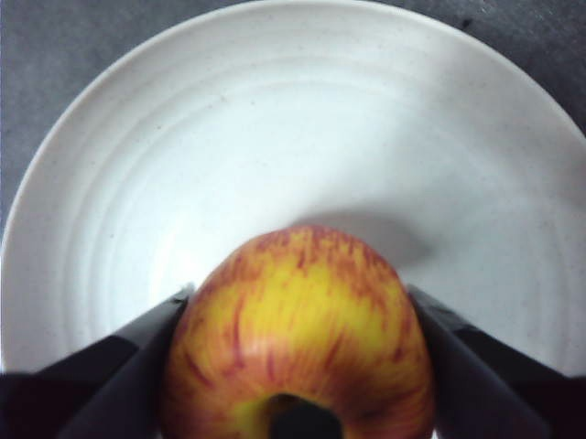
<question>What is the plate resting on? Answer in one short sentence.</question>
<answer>The plate is on a dark grey surface.</answer>
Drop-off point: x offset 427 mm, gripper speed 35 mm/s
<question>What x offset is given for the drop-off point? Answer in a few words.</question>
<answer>427 mm</answer>
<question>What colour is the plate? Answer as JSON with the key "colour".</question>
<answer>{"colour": "white"}</answer>
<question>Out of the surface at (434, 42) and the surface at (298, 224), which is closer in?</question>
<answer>the surface at (434, 42)</answer>
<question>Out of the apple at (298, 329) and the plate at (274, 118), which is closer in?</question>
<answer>the apple</answer>
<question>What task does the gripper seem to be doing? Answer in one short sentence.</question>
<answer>The gripper seems to be picking up or putting down an apple at a plate.</answer>
